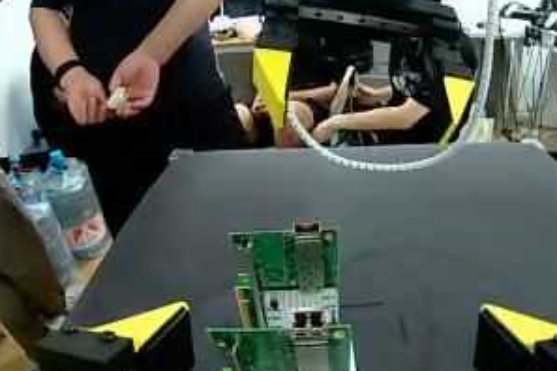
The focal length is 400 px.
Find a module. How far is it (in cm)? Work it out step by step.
Pixel: (295, 265)
Edge pixels: (238, 280), (335, 271)
Span in pixels = √((335 - 238)² + (280 - 271)²) = 97 px
Real span ≈ 6.3 cm
Depth = focal length · real span / span in pixels = 400 · 6.3 / 97 = 26.0 cm
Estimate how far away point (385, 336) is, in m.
0.330
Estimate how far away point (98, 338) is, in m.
0.068
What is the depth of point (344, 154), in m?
0.674
